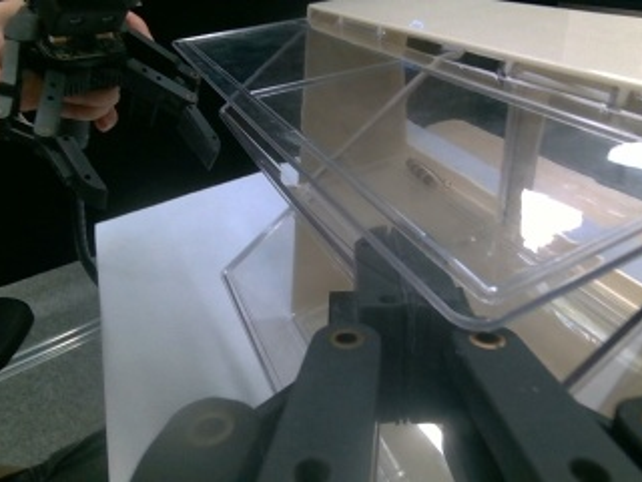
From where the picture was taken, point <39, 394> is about 132.2 centimeters away.
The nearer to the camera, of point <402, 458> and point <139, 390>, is point <402, 458>.
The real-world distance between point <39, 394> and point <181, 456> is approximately 156.3 centimeters.
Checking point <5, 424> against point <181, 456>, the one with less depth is point <181, 456>.
